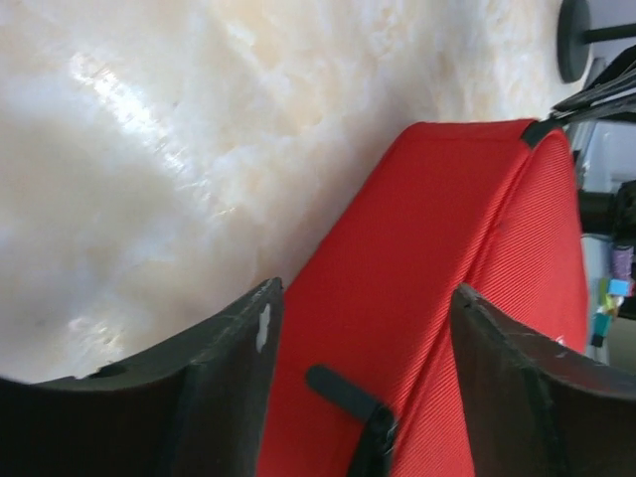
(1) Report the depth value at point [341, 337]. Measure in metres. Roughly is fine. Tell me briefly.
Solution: The depth of point [341, 337] is 0.18 m.
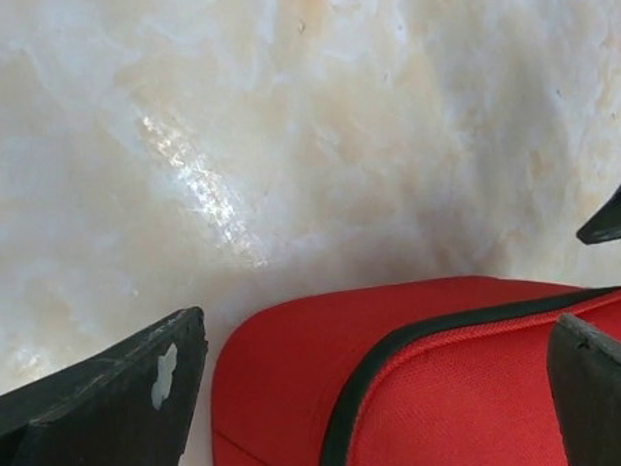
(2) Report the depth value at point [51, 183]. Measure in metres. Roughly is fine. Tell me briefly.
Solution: The depth of point [51, 183] is 0.22 m.
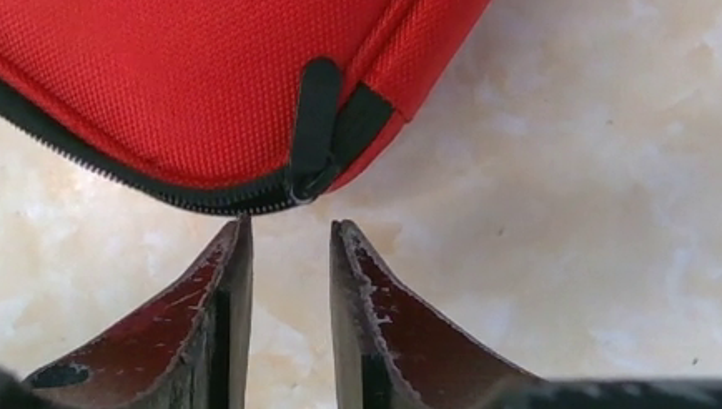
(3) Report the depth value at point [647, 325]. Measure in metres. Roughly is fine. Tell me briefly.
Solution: The depth of point [647, 325] is 0.27 m.
